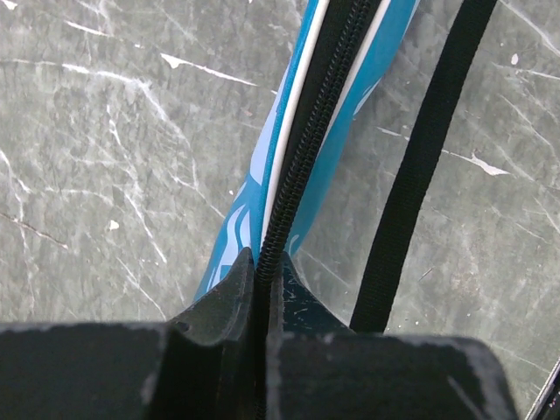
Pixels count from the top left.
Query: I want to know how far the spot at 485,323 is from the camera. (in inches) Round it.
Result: 13 inches.
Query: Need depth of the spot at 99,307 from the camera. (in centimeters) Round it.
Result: 41 centimeters.
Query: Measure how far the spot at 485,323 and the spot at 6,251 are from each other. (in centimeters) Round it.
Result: 51 centimeters.
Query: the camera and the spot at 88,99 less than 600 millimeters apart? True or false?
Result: True.
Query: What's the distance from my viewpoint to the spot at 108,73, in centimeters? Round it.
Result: 38 centimeters.
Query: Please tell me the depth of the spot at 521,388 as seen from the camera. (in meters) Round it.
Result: 0.32 meters.
